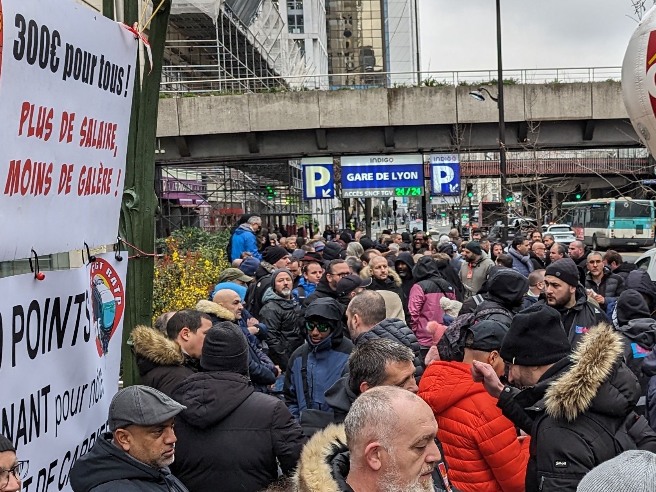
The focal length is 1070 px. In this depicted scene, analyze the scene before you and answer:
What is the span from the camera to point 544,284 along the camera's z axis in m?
8.75

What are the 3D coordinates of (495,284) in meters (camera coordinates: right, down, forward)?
(1.17, 0.27, 7.42)

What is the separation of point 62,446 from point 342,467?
123 cm

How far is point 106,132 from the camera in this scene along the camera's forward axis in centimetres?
470

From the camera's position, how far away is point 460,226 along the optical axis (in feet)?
130

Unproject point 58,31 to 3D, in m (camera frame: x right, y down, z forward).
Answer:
(-0.96, -0.77, 4.13)

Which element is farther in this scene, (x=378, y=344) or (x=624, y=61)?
(x=624, y=61)

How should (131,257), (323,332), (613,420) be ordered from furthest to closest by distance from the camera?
(323,332)
(131,257)
(613,420)

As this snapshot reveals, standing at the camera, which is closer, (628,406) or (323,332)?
(628,406)

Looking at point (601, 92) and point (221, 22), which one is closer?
point (601, 92)

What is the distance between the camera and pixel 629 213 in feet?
152

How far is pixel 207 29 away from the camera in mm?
51383

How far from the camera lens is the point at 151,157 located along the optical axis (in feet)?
18.3

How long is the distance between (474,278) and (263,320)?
5783 millimetres

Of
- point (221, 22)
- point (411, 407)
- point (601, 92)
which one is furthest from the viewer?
point (221, 22)

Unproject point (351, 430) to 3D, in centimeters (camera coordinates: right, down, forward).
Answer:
(7, 56, 325)

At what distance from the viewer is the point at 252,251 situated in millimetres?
17752

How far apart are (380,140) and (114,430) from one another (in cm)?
3413

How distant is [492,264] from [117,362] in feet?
35.1

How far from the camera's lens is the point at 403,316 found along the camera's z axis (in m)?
9.08

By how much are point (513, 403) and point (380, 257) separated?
7.75 meters

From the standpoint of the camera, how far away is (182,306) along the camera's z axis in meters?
13.3

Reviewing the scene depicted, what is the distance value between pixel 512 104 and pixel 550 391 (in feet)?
106
